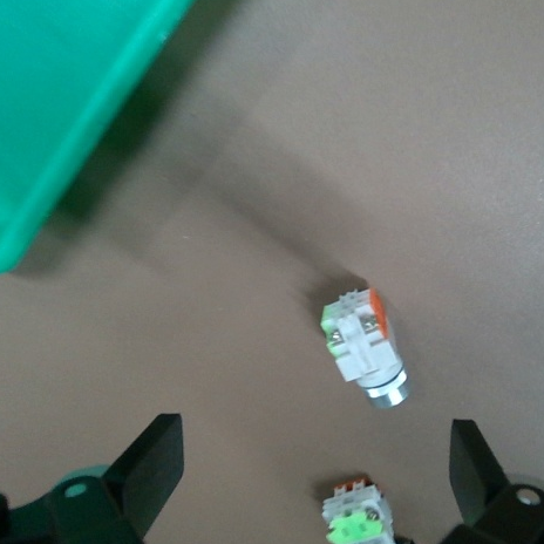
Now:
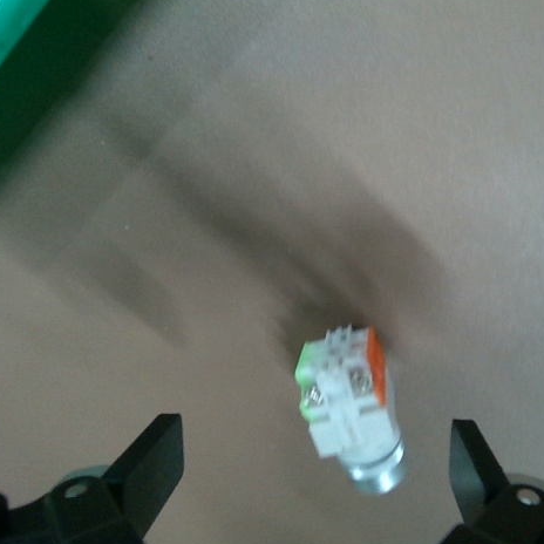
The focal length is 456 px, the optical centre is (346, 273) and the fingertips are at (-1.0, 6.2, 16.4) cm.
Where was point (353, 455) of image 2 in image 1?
[369, 378]
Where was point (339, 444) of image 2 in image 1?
[358, 371]
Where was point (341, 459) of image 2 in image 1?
[361, 381]
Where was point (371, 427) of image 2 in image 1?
[380, 354]
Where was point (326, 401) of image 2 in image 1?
[345, 340]
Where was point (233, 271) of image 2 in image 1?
[268, 260]
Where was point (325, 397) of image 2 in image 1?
[344, 337]
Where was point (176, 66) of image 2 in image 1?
[212, 119]
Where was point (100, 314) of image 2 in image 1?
[170, 303]
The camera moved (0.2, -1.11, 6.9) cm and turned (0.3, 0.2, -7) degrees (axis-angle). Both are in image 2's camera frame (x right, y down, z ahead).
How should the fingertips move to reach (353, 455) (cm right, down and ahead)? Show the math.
Match in image 1: (369, 378)
Lens distortion: small
With the camera's turn undone = (369, 378) rotated by (-0.3, -0.2, 7) degrees = (354, 382)
Shift in y = 382 − 455 = -73 px
Pixels from centre = 382 − 273 = 109 px
Depth = (focal length × move down − pixels from centre × move ahead) ÷ shift = (456 × (-1.11) − 109 × 6.9) ÷ (-73) = (-506.16 − 752.1) ÷ (-73) = -1258.26 ÷ (-73) = 17.2 cm
Right of the camera = (x − centre x) × depth ÷ focal length = (353 − 346) × 17.2 ÷ 456 = 0.3 cm
Down from the camera = (y − centre y) × depth ÷ focal length = (455 − 273) × 17.2 ÷ 456 = 6.9 cm
Offset = (right, down, depth) − fingertips = (0.3, 6.9, 17.2) − (-1.0, 6.2, 16.4) = (1.3, 0.7, 0.8) cm
Between the fingers? maybe
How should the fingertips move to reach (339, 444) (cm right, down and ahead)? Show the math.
Match in image 1: (358, 371)
Lens distortion: small
With the camera's turn undone = (358, 371) rotated by (-0.3, -0.2, 7) degrees = (344, 374)
Shift in y = 374 − 444 = -70 px
Pixels from centre = 374 − 273 = 101 px
Depth = (focal length × move down − pixels from centre × move ahead) ÷ shift = (456 × (-1.11) − 101 × 6.9) ÷ (-70) = (-506.16 − 696.9) ÷ (-70) = -1203.06 ÷ (-70) = 17.2 cm
Right of the camera = (x − centre x) × depth ÷ focal length = (339 − 346) × 17.2 ÷ 456 = -0.3 cm
Down from the camera = (y − centre y) × depth ÷ focal length = (444 − 273) × 17.2 ÷ 456 = 6.4 cm
Offset = (right, down, depth) − fingertips = (-0.3, 6.4, 17.2) − (-1.0, 6.2, 16.4) = (0.7, 0.2, 0.8) cm
Between the fingers? maybe
